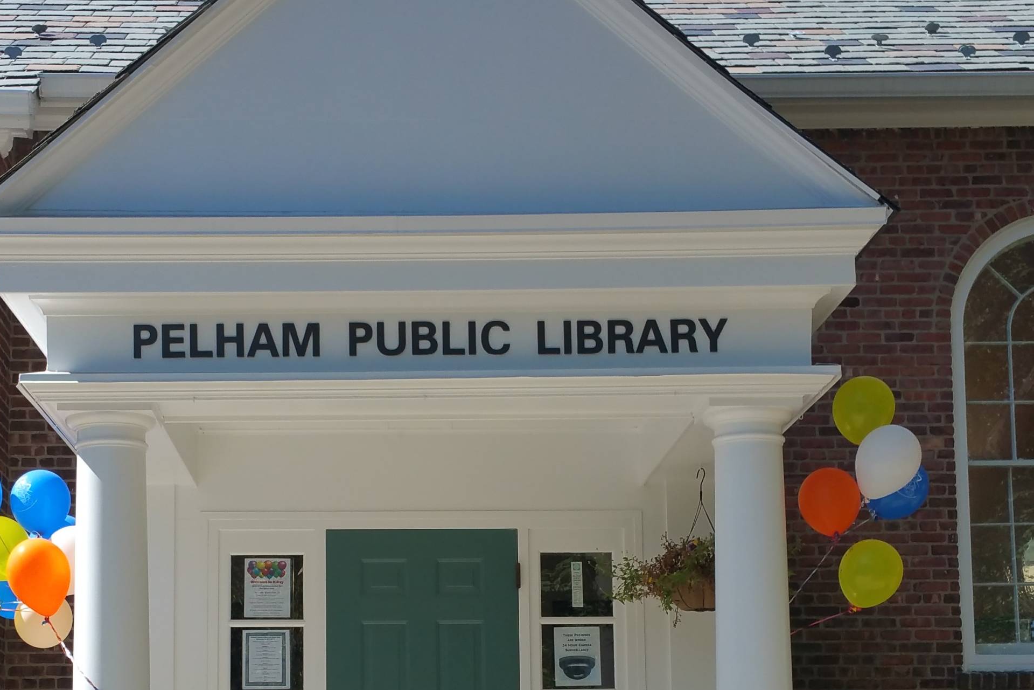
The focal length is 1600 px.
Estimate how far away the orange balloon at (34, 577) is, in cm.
673.8
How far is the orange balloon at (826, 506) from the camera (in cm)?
717.6
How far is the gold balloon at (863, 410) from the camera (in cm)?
744.9
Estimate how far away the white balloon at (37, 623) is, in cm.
760.2
